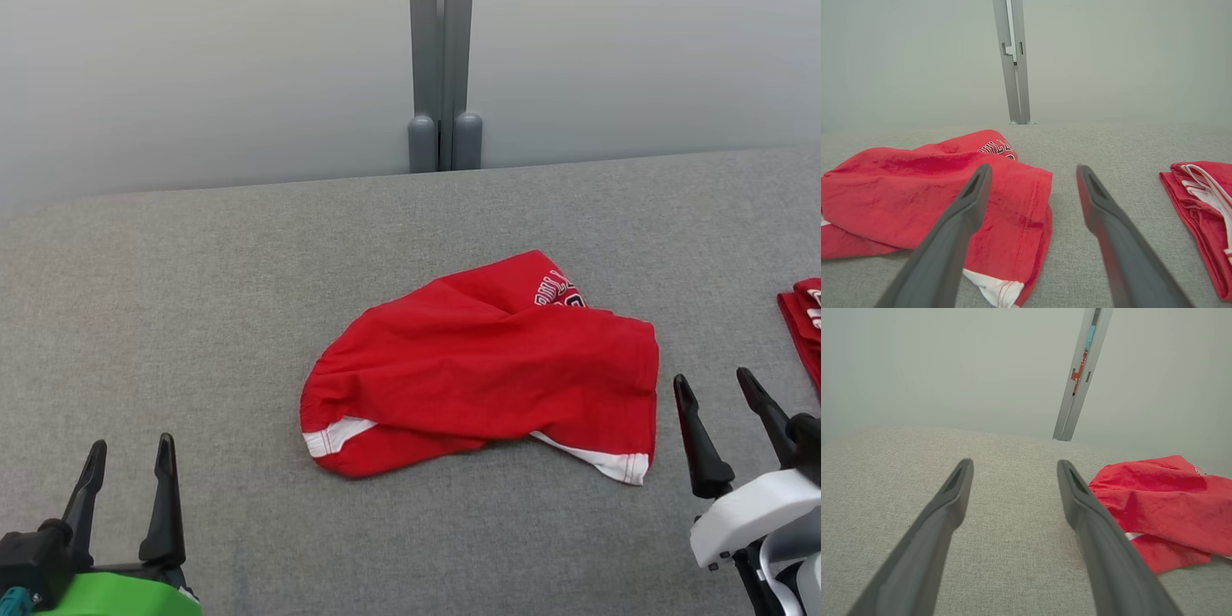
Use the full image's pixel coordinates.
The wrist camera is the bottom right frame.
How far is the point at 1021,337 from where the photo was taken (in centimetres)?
63.3

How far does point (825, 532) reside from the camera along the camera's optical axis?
0.639 feet

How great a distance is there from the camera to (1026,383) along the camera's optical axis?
0.709m

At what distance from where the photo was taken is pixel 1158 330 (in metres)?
0.666

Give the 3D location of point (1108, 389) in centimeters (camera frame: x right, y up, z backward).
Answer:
(28.6, 25.6, -74.7)

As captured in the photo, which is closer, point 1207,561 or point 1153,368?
point 1207,561

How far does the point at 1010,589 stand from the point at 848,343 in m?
0.836

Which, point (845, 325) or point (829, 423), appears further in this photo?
point (829, 423)

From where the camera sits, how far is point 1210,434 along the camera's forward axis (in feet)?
2.910

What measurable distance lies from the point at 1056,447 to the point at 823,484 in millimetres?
396

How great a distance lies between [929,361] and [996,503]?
0.596 m

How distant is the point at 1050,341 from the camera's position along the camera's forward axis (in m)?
0.650

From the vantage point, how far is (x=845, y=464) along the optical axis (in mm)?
291

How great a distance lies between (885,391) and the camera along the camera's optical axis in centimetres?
66.8

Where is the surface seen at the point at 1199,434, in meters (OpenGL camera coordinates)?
(0.690, 0.110, -0.883)

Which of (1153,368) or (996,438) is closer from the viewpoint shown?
(996,438)

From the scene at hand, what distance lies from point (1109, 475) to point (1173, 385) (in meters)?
0.708
